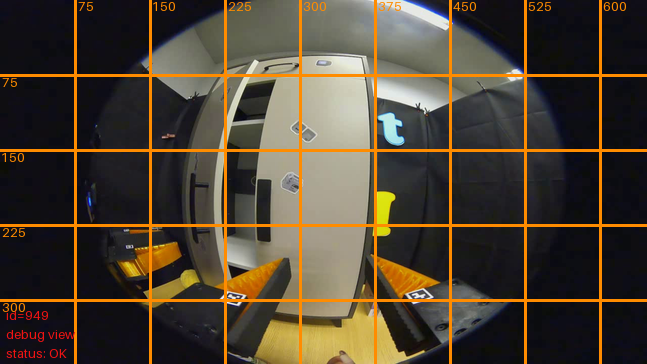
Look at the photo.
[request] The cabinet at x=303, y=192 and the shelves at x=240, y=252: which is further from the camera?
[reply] Given the cabinet at x=303, y=192 and the shelves at x=240, y=252, the farther one from the lens is the shelves.
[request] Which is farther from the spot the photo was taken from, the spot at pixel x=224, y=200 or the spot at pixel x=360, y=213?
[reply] Of the pair the spot at pixel x=224, y=200 and the spot at pixel x=360, y=213, the one farther out is the spot at pixel x=224, y=200.
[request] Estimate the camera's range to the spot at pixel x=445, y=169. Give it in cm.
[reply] The depth of the spot at pixel x=445, y=169 is 83.0cm.
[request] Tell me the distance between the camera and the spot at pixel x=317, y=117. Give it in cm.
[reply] The camera's distance to the spot at pixel x=317, y=117 comes out to 33.1cm.
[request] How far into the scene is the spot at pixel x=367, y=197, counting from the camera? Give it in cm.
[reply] The camera depth at the spot at pixel x=367, y=197 is 33.1cm.
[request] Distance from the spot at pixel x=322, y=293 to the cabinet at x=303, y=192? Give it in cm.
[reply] From the cabinet at x=303, y=192 to the spot at pixel x=322, y=293 it is 29.6cm.
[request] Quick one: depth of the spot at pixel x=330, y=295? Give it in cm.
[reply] In camera coordinates, the spot at pixel x=330, y=295 has a depth of 32.3cm.
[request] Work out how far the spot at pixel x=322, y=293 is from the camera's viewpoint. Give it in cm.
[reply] The spot at pixel x=322, y=293 sits 32.3cm from the camera.
